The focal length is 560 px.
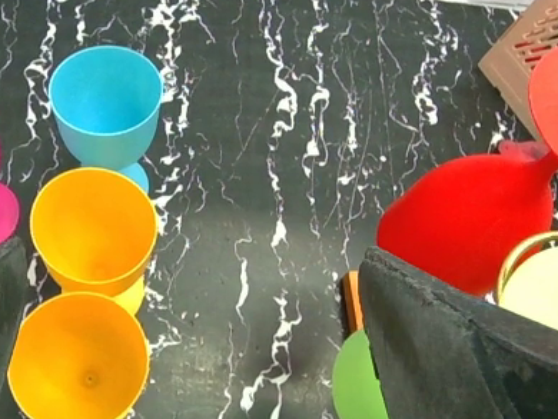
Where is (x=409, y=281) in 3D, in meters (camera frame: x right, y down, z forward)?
(0.026, 0.014, 0.120)

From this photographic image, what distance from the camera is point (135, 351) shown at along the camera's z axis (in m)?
0.358

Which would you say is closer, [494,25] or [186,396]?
[186,396]

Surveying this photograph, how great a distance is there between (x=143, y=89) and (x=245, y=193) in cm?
17.9

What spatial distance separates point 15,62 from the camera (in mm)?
573

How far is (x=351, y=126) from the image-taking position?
646 mm

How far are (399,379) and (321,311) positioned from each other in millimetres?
428

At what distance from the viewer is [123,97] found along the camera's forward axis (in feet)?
1.482

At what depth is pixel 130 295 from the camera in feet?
1.642

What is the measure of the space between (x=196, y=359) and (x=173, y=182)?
17.7 centimetres

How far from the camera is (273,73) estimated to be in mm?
651

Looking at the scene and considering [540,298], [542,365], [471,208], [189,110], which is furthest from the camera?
[189,110]

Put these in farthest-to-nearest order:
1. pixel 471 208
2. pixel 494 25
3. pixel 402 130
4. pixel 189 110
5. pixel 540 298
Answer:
1. pixel 494 25
2. pixel 402 130
3. pixel 189 110
4. pixel 471 208
5. pixel 540 298

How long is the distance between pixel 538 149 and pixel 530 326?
0.627 metres

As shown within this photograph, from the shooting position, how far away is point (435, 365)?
0.348ft

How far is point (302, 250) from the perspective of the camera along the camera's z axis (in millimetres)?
569

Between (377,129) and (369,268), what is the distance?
0.526 m

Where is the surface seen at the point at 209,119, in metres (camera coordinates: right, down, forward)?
(-0.076, -0.098, 0.604)

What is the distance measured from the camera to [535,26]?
0.644 metres

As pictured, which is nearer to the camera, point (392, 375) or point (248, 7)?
point (392, 375)

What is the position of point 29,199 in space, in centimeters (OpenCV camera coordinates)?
(-24.2, -0.9, 51.7)

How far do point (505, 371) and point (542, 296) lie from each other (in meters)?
0.138

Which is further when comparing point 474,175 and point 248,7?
point 248,7
